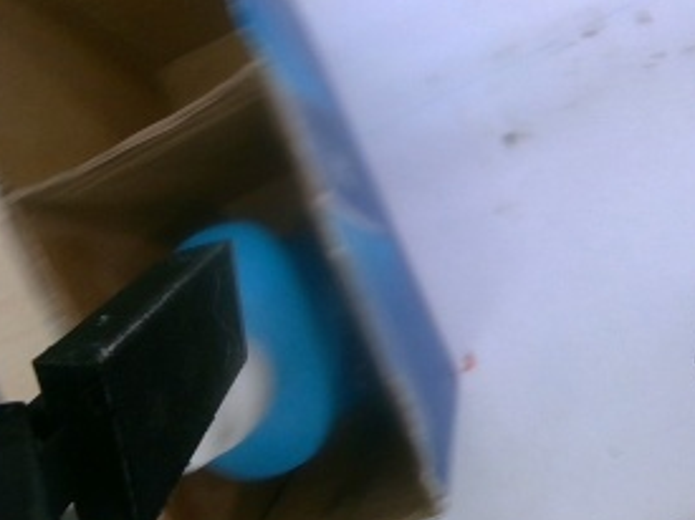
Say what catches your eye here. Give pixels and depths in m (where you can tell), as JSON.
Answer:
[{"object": "box", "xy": [375, 238]}, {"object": "mat", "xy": [640, 137], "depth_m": 0.297}]

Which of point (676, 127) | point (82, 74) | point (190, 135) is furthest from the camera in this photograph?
point (676, 127)

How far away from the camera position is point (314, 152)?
0.594 ft

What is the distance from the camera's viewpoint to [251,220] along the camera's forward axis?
341mm

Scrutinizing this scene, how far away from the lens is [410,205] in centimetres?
32.7

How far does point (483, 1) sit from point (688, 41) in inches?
4.72

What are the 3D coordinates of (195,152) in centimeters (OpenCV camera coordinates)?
(-6.0, -4.4, 23.1)

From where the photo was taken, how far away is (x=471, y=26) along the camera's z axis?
1.029 feet

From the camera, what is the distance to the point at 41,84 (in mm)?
235

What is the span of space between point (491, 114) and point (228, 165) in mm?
153

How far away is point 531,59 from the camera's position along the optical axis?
0.307 m

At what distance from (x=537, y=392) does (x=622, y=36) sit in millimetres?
215

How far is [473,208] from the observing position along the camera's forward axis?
12.57 inches

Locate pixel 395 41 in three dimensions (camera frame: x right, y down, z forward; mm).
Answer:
(29, -131, 324)

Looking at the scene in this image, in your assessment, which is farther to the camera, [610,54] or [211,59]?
[211,59]

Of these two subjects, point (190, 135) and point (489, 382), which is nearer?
point (190, 135)

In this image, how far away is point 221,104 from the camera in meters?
0.200

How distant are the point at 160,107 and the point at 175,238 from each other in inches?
3.89
